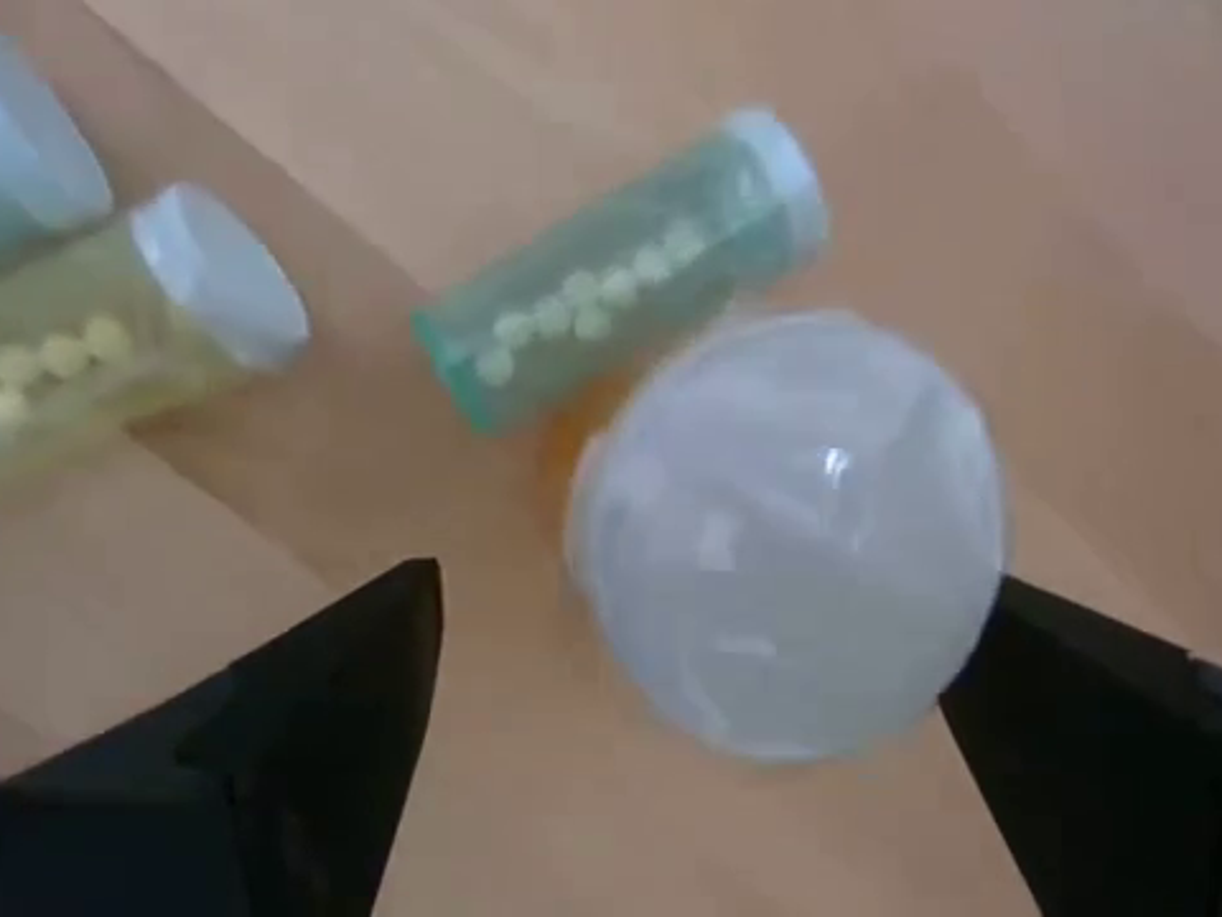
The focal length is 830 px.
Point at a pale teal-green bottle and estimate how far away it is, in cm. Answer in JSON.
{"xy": [614, 268], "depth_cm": 13.0}
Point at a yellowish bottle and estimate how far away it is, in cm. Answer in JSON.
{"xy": [29, 383], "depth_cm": 11.1}
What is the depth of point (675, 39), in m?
0.143
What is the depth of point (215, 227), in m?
0.116
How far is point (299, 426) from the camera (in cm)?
13.6
